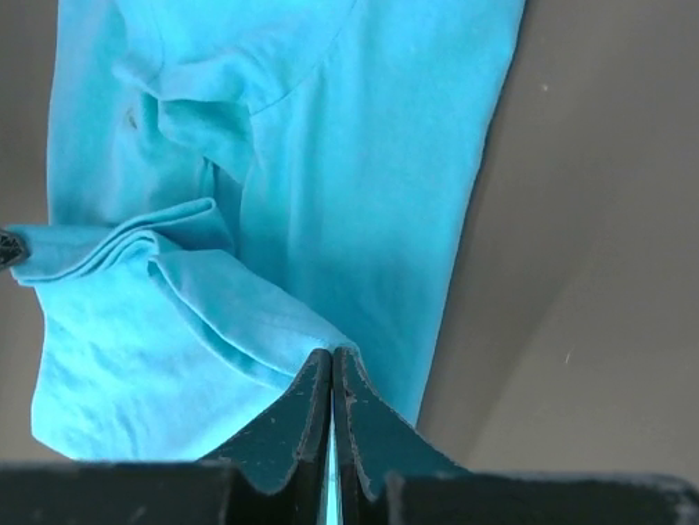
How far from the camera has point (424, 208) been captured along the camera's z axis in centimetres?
20.4

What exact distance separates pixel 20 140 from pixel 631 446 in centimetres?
33.2

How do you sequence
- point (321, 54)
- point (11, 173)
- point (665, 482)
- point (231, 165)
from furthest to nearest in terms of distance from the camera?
point (11, 173) > point (231, 165) > point (321, 54) > point (665, 482)

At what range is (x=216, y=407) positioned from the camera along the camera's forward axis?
244 mm

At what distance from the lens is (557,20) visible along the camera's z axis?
18.3cm

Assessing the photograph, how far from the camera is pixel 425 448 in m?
0.081

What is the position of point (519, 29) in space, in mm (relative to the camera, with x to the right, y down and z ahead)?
(58, -80, 189)

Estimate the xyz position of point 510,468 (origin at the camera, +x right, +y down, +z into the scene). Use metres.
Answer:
(0.066, 0.085, 0.220)

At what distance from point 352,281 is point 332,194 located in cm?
3.6

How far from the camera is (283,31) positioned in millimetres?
211

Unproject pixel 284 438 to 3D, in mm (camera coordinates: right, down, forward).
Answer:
(-10, 28, 84)

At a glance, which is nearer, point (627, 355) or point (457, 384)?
point (627, 355)

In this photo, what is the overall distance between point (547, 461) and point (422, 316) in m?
0.076

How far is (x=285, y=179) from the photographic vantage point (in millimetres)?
221

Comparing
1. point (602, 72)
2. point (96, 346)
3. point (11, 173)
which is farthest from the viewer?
point (11, 173)

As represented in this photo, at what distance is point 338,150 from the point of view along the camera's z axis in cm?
21.1

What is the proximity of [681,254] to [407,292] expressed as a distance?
9.6 centimetres

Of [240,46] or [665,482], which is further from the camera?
[240,46]

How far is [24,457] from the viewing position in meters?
0.360

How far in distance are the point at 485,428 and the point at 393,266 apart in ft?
0.253

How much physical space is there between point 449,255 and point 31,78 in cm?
23.9

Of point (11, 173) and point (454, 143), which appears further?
point (11, 173)

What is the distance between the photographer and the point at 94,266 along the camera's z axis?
244 mm
